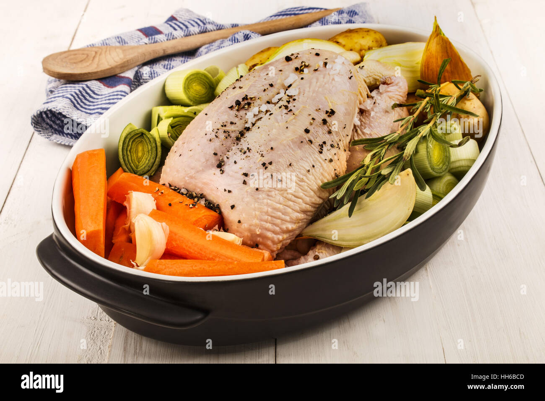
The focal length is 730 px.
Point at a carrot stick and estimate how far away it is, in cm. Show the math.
Position in the image: (209, 267)
Edge pixels: (144, 268), (283, 266)
Size in pixels = √((283 - 144)² + (268 - 266)²) = 139 px
Actual size ≈ 8.8 cm
Distance from the camera = focal length × actual size / size in pixels = 730 × 8.8 / 139 = 46.2 cm
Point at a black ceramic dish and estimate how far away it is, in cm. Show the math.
Position in the image: (252, 292)
Edge pixels: (63, 282), (484, 181)
Size in pixels = √((484 - 63)² + (282 - 181)²) = 433 px
Actual size ≈ 27.4 cm
Distance from the camera = focal length × actual size / size in pixels = 730 × 27.4 / 433 = 46.2 cm
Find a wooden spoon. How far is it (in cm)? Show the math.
Position in the image: (141, 54)
Edge pixels: (43, 71), (338, 8)
Size in pixels = √((338 - 43)² + (71 - 8)²) = 302 px
Actual size ≈ 29.7 cm
Distance from the camera = focal length × actual size / size in pixels = 730 × 29.7 / 302 = 71.8 cm
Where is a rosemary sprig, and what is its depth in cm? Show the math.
Position in the image: (402, 141)
Edge pixels: (334, 206), (478, 76)
Size in pixels = √((478 - 334)² + (206 - 76)²) = 194 px
Actual size ≈ 13.5 cm
Distance from the camera = focal length × actual size / size in pixels = 730 × 13.5 / 194 = 50.8 cm
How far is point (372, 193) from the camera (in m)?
0.49
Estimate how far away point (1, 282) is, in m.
0.56
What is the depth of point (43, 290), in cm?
55.6
